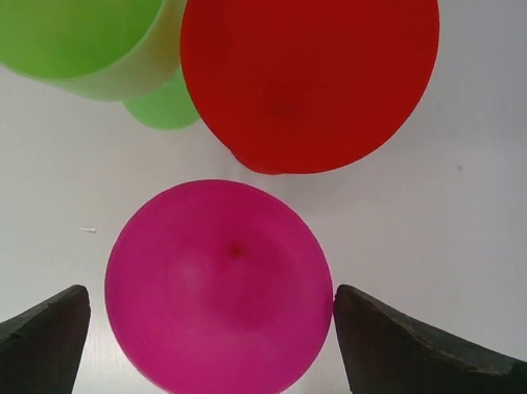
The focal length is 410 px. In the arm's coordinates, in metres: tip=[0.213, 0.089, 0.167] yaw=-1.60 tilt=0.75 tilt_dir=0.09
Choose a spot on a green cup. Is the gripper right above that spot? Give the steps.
Green cup: pixel (109, 48)
Where the gripper would land: (210, 291)
Offset right in the picture ≈ -0.064 m
Offset up in the picture ≈ 0.112 m
Picture right, in the arm's axes = (cos(yaw), sin(yaw)) = (cos(-1.60), sin(-1.60)) = (-0.029, -1.000)
Picture up, in the arm's axes = (-sin(yaw), cos(yaw)) = (1.000, -0.029)
Move = offset right × picture right + offset up × picture up = -0.064 × (-0.029, -1.000) + 0.112 × (1.000, -0.029) = (0.114, 0.061) m
Goal = tip + move = (0.213, 0.089) + (0.114, 0.061) = (0.327, 0.150) m
Distance to move = √(0.114² + 0.061²) = 0.129 m
Lined up (within 0.02 m)? 0.129 ≥ 0.02, so no
